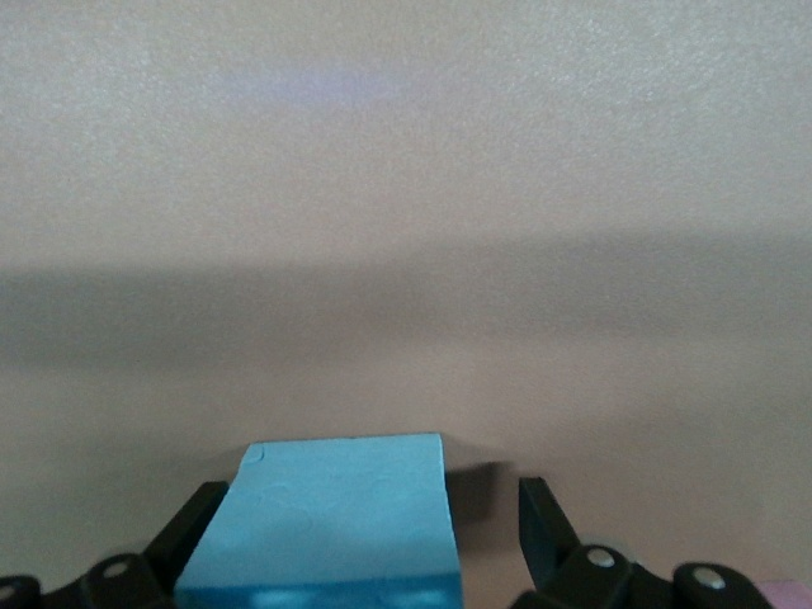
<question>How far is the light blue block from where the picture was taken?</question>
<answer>It's roughly 11.8 cm from the lens.</answer>
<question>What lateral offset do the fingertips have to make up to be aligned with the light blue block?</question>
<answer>1.0 cm to the left to line up with the light blue block.</answer>
